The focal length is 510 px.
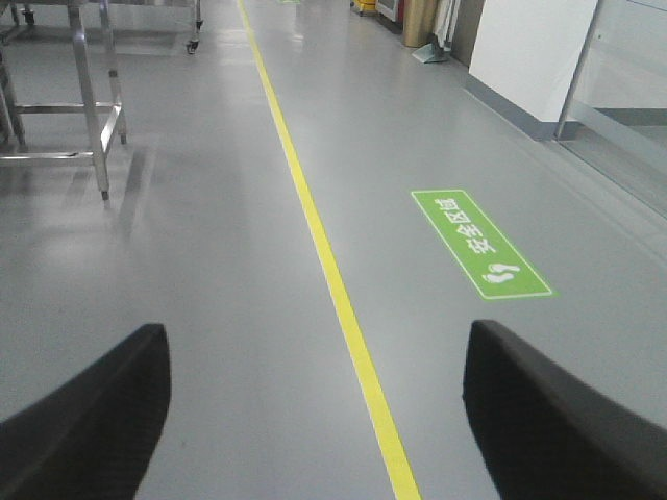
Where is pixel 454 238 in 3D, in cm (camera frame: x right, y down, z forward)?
(50.1, 4.0, 193.3)

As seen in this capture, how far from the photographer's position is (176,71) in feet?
12.143

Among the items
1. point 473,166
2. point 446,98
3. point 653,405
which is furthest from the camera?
point 446,98

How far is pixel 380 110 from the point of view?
3.287m

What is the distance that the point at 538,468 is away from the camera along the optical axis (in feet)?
0.293

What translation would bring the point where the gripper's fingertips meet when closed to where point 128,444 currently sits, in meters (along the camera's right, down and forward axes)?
(-0.042, 0.017, -0.008)

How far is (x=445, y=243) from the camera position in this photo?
188.7 centimetres

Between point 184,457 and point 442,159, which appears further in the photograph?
point 442,159

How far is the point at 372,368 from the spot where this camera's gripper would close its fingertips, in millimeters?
1290

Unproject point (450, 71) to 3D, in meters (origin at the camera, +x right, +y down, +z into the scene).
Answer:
(1.086, -1.313, 4.339)

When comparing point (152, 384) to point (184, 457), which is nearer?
point (152, 384)

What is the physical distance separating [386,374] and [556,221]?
45.00 inches

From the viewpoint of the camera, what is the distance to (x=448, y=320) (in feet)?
5.014

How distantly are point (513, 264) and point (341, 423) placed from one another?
3.035 feet

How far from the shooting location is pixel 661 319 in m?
1.602

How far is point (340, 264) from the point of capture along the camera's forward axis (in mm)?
1740

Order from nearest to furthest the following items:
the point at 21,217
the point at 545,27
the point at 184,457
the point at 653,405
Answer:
the point at 184,457
the point at 653,405
the point at 21,217
the point at 545,27

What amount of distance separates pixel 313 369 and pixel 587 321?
2.830 feet

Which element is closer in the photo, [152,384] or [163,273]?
[152,384]

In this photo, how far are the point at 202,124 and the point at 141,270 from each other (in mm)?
1299

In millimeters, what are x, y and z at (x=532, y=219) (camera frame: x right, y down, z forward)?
(852, -33, 2090)

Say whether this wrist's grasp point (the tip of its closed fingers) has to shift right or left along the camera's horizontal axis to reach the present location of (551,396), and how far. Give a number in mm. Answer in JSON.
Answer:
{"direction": "right", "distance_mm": 43}

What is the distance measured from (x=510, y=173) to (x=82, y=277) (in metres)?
1.879

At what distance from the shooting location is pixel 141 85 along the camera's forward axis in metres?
3.402

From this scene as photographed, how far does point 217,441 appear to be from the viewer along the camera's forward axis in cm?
113.1

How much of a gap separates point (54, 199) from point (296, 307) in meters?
1.274

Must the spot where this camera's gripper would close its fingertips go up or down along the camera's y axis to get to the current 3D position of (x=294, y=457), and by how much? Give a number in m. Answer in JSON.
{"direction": "down", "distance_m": 0.469}
